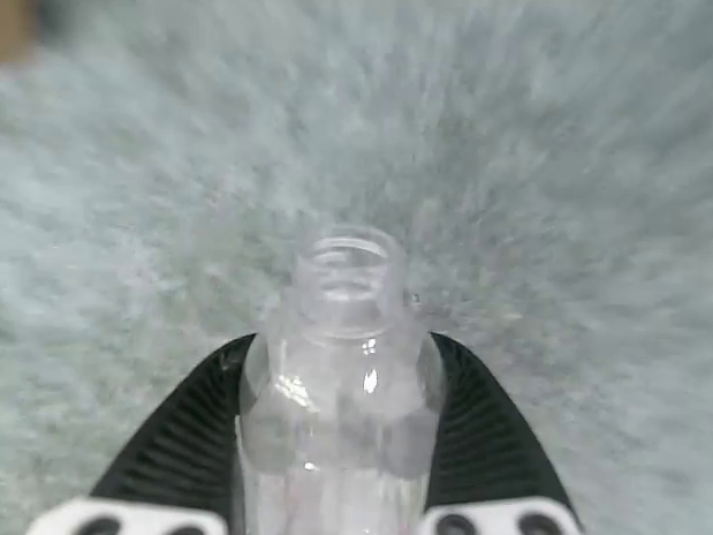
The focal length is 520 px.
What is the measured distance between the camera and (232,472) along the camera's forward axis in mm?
93

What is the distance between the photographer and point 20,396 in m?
0.176

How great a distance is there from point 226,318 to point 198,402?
2.10 inches

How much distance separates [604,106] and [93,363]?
16.5 centimetres

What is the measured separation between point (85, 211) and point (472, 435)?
0.386 feet

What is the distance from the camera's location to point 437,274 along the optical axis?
5.83 inches

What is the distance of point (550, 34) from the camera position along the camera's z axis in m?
0.118

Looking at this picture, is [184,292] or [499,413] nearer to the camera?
[499,413]

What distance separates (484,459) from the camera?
91 mm

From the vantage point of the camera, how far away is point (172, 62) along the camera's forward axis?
0.414 feet

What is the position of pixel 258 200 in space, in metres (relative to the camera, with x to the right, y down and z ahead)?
(-0.026, -0.018, 0.141)

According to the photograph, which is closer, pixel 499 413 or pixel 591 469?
pixel 499 413

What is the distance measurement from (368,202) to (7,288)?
4.41 inches

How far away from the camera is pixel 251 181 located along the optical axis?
13.8 cm

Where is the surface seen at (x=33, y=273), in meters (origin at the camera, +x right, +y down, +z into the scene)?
(-0.095, 0.002, 0.155)

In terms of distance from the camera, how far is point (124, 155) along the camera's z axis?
13.8 centimetres
